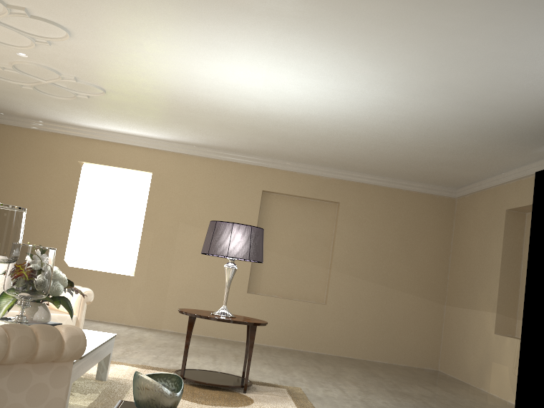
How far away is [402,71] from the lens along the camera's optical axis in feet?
14.3

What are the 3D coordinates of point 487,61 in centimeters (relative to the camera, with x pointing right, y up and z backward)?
(135, 90, -398)

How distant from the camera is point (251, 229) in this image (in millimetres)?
4646

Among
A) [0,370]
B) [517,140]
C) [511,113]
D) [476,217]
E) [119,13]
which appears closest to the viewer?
[0,370]

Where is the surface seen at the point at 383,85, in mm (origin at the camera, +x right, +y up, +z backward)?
(831, 886, -4729)

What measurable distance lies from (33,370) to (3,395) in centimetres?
13

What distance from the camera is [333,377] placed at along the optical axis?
6.08 metres

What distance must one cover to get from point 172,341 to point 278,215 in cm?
227

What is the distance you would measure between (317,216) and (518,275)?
2.63 m

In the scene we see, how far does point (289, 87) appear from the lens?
16.8 ft

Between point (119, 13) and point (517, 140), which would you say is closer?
point (119, 13)

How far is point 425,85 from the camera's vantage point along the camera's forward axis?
15.1ft

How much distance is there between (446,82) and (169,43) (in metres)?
1.99

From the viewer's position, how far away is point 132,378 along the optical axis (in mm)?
4386

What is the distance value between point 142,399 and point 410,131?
396 centimetres

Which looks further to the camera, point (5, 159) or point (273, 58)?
point (5, 159)

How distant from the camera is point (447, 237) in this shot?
8399 millimetres

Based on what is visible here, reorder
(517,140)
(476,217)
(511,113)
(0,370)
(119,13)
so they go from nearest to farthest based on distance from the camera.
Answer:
(0,370)
(119,13)
(511,113)
(517,140)
(476,217)

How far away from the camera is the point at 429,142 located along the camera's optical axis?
6234 mm

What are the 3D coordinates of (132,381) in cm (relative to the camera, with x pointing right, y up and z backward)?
(-94, -119, -429)

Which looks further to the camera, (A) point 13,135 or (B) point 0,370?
(A) point 13,135

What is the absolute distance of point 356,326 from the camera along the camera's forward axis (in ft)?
26.8

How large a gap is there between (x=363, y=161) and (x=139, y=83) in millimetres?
3051
